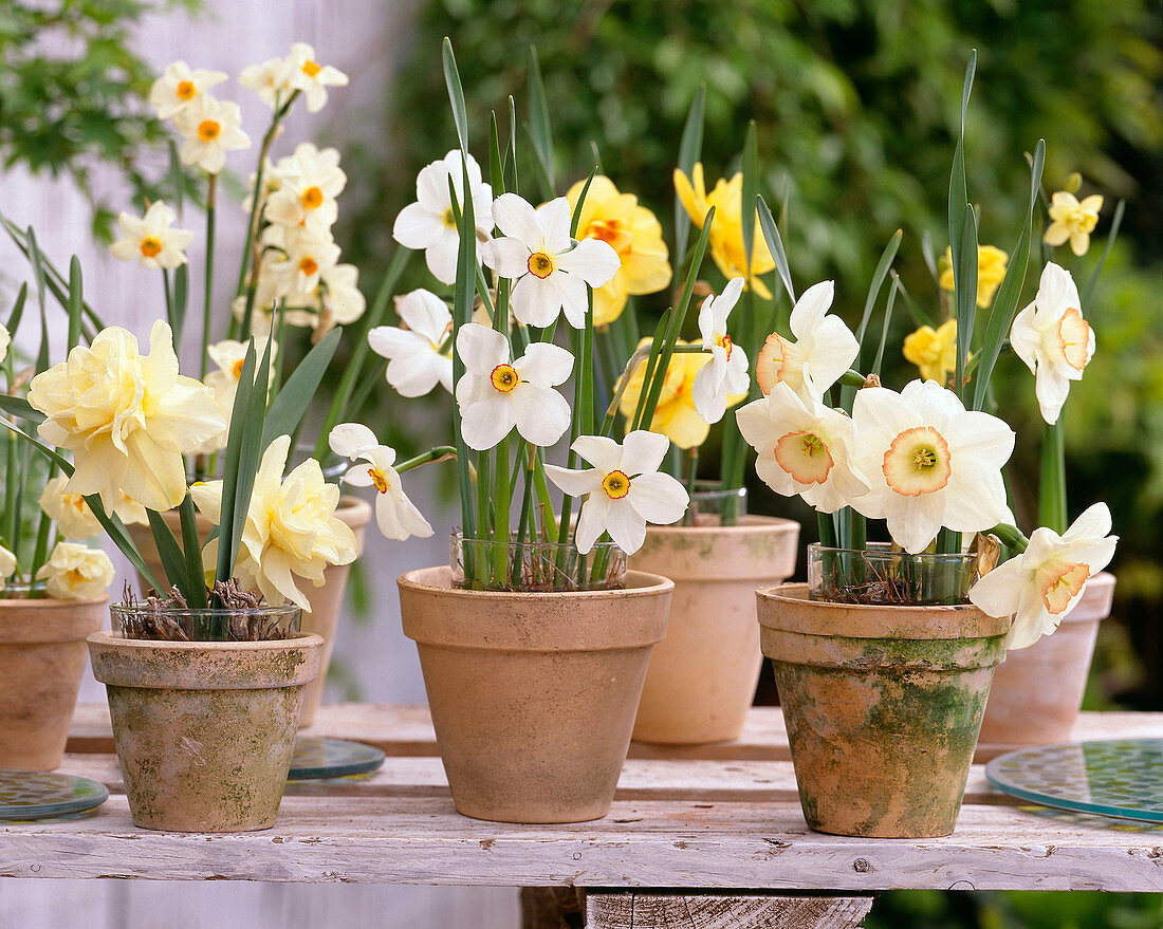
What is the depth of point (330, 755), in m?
2.030
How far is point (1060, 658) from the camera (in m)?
2.109
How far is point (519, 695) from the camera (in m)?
1.888
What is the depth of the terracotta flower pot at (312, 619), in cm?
210.8
